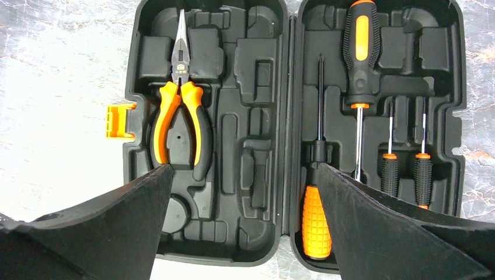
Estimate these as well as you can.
Horizontally in the camera view, the space between the orange-handled pliers near (191, 91) and the fat orange-handled screwdriver near (317, 241) lies on which side of the orange-handled pliers near (191, 91), right or left?
Answer:
Right.
Which direction, right or left in the image, do you nudge the fat orange-handled screwdriver near (317, 241) to move it nearer the orange-handled pliers near (191, 91)?
Answer:
Left.
